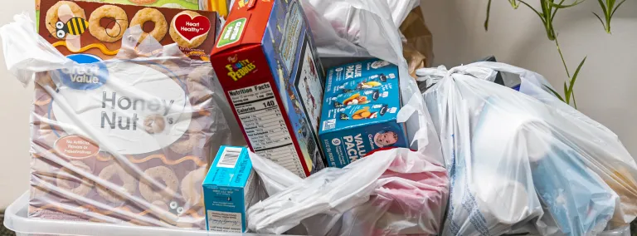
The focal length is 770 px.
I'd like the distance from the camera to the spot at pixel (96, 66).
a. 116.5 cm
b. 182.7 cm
a. 116.5 cm
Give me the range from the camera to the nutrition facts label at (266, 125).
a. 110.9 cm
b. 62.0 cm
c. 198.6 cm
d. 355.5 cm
a. 110.9 cm
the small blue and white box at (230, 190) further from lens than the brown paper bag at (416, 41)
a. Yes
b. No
b. No
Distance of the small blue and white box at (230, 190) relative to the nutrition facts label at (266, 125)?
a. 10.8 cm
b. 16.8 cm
a. 10.8 cm
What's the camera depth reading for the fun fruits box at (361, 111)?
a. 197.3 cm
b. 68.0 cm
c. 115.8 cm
c. 115.8 cm
